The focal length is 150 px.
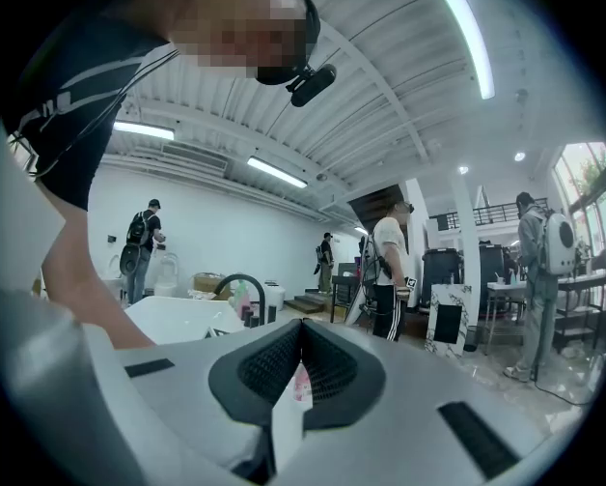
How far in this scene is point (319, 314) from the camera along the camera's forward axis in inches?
122.15

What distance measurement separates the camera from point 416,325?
1.780 m

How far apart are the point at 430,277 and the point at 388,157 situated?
85.48 inches

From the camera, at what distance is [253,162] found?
7.128 feet

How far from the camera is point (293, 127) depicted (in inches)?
72.34

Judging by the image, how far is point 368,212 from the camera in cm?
363.4

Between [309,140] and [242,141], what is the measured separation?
3.750 ft

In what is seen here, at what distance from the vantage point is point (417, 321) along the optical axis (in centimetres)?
178.3

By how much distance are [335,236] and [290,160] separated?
3.277 m

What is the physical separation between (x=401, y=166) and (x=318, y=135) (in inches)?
62.49

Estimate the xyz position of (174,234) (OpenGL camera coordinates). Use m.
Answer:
(-2.783, 0.198, -2.515)

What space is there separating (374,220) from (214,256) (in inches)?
162.01

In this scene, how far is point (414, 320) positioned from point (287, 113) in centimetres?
367.0

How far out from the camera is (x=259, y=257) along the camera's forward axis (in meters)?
3.537

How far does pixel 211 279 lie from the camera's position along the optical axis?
2096 millimetres

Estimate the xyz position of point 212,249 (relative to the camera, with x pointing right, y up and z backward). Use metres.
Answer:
(-2.047, -0.148, -2.967)

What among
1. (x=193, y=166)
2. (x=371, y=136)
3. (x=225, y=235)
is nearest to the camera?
(x=371, y=136)

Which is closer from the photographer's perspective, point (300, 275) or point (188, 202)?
point (188, 202)

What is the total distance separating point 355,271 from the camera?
2.848 metres

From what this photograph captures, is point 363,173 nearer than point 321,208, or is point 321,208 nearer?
point 363,173

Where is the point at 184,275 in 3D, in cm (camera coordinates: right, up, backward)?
(-255.4, -69.9, -256.8)

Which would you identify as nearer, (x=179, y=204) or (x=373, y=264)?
(x=373, y=264)

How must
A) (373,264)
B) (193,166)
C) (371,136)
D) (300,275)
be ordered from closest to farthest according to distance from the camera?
1. (373,264)
2. (371,136)
3. (193,166)
4. (300,275)
